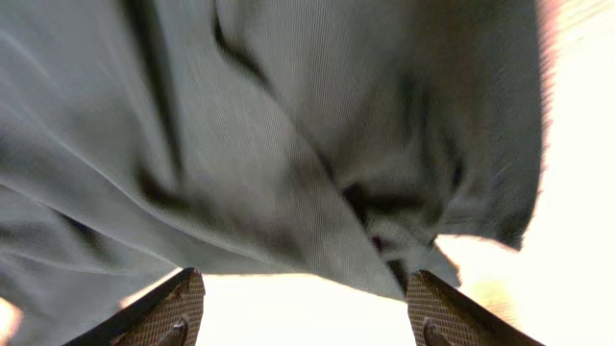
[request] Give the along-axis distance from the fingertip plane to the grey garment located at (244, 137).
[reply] That'd be 7.1 cm.
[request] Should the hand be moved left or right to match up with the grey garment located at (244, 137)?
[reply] For the grey garment located at (244, 137), it's left.
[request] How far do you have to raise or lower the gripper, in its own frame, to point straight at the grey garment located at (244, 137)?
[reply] Go 2.4 cm up.
